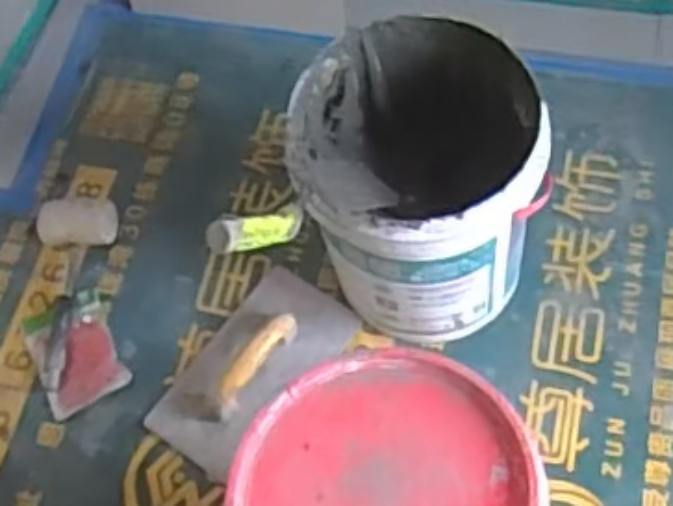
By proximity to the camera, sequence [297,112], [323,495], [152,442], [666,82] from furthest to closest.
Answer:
[666,82] > [152,442] > [297,112] > [323,495]

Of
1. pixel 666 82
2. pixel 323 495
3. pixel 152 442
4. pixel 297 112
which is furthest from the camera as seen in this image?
pixel 666 82

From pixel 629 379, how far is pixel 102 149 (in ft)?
3.04

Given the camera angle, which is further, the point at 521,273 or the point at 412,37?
the point at 521,273

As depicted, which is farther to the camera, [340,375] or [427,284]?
[427,284]

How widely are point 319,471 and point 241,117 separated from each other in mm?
742

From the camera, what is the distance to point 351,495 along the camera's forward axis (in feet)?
3.53

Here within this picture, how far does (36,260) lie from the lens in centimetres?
162.2

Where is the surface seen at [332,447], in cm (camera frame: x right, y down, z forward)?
(-0.3, 20.0, 110.3)

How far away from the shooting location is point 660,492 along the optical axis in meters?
1.35

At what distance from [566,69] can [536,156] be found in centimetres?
50.9

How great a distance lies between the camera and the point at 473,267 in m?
1.28

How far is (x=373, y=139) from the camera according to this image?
1403mm

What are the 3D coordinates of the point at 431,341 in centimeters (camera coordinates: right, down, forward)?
(13.3, 12.5, 149.4)

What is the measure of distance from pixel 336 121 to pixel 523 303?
1.252 feet

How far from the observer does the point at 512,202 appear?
1202 mm

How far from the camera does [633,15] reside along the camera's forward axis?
1669 millimetres

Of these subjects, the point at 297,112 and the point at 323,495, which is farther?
the point at 297,112

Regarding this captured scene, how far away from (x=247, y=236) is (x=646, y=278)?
64.9 cm

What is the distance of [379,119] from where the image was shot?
1.39 metres

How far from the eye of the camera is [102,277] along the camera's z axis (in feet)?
5.24

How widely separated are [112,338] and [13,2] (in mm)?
657

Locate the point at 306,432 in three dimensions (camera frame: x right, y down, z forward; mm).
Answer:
(-30, 186, 1113)
